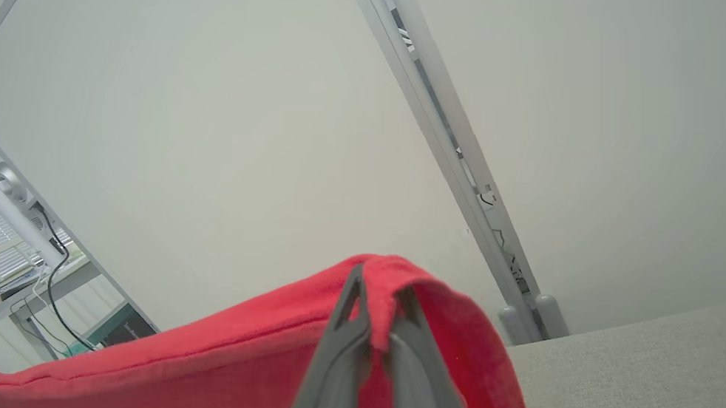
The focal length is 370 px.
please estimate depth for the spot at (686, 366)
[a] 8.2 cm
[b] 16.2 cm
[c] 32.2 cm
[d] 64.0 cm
c
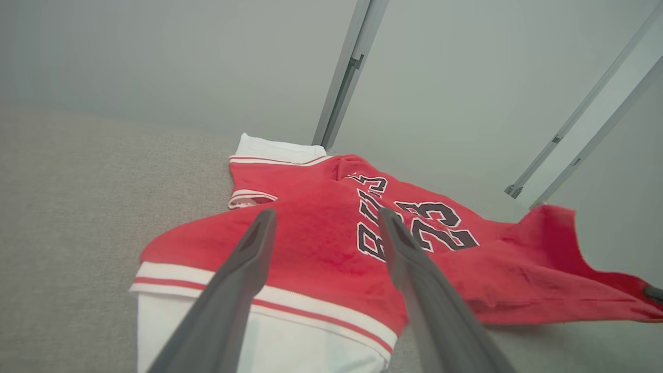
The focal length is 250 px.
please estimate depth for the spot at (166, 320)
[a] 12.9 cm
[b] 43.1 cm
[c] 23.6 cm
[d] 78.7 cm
a
